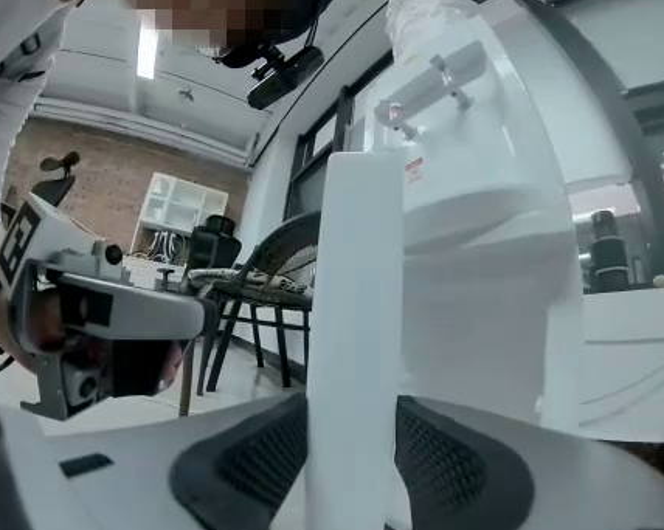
- nearer the camera, pixel (531, 351) or pixel (245, 337): pixel (531, 351)
- nearer the camera, pixel (207, 315) or pixel (293, 99): pixel (207, 315)
- nearer the camera, pixel (264, 206) or pixel (408, 157): pixel (408, 157)
- Distance (pixel (293, 99), pixel (408, 157)) (cm): 268.2
